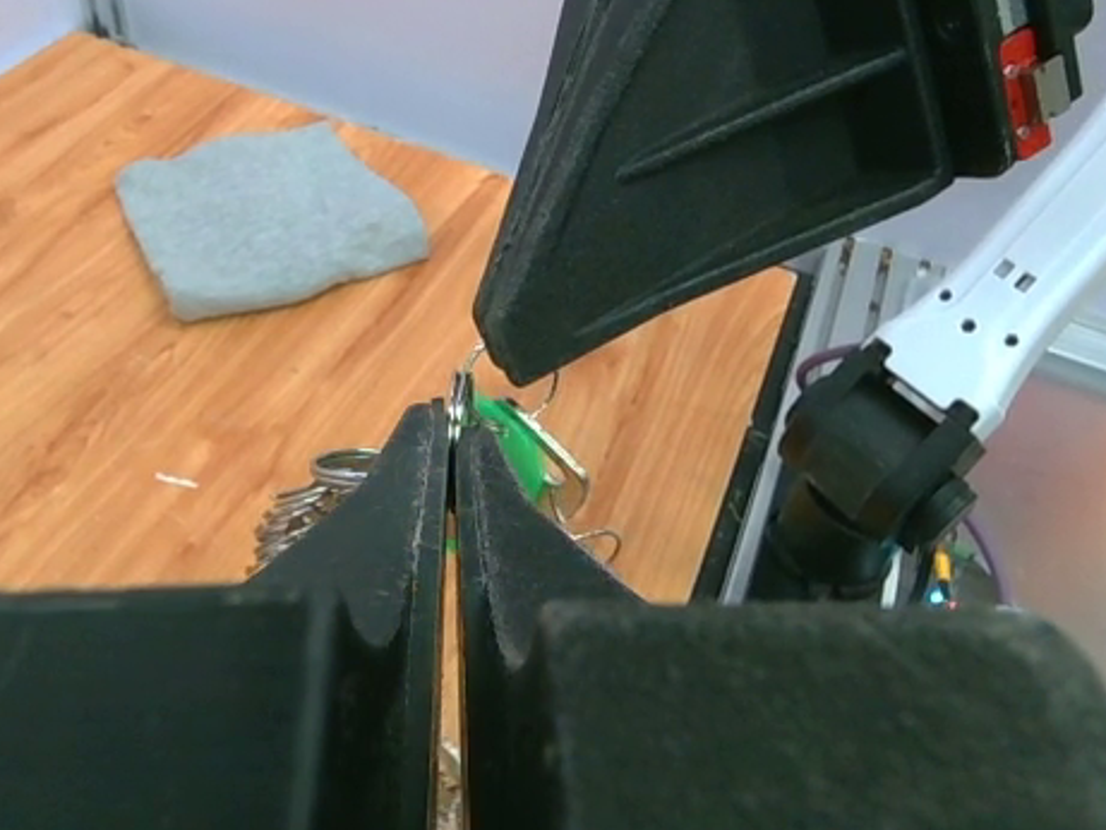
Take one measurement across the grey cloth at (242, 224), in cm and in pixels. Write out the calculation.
Actual size ≈ 18.7 cm
Opposite edges: (145, 253), (385, 182)
Size in pixels = sqrt((385 - 145)^2 + (253 - 182)^2) = 250 px
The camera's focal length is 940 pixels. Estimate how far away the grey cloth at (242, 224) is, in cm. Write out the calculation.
Depth = focal length * actual size / size in pixels = 940 * 18.7 / 250 = 70.3 cm
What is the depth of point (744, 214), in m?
0.156
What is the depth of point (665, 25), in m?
0.142
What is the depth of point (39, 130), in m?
0.786
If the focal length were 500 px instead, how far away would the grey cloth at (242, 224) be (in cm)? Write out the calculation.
Depth = focal length * actual size / size in pixels = 500 * 18.7 / 250 = 37.4 cm
